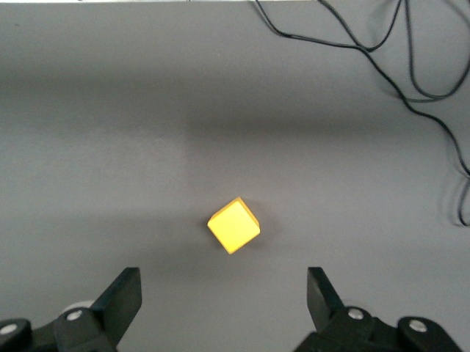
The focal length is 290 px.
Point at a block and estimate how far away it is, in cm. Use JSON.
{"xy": [234, 225], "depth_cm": 36.7}
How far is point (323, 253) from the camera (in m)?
0.414
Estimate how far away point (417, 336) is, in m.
0.091
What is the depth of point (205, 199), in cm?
41.5
